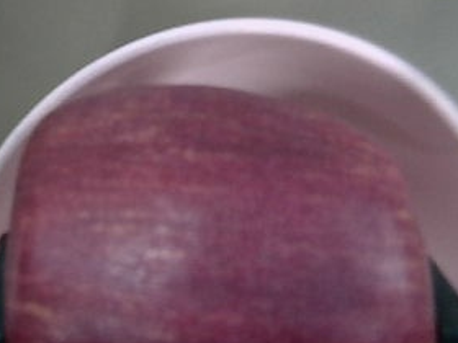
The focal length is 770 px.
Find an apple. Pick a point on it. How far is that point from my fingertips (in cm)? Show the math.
Where the fingertips would meet: pixel (204, 272), depth: about 15.9 cm
Apple: pixel (221, 302), depth: about 11.2 cm
Forward = object depth - fingertip depth = 11.2 - 15.9 = -4.7 cm
Right of the fingertips: about -0.1 cm
Down from the fingertips: about -0.7 cm
Straight-line distance = sqrt(forward^2 + right^2 + down^2) = sqrt((-4.7)^2 + (-0.1)^2 + (-0.7)^2) = 4.8 cm
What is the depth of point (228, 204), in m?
0.118
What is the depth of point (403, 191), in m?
0.131
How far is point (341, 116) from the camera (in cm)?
20.8
